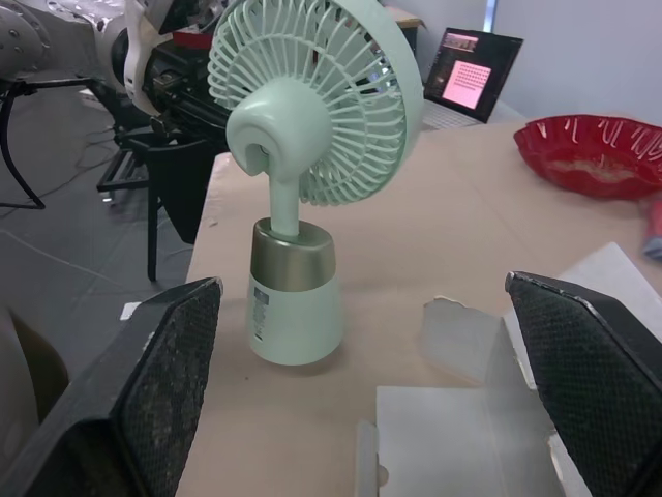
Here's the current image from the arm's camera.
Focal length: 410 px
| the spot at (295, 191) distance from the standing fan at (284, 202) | 0.4 inches. |
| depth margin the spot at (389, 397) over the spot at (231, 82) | 2.2 inches. |
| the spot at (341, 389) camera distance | 12.6 inches. |
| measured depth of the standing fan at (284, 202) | 10.1 inches. |
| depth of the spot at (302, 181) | 10.9 inches. |
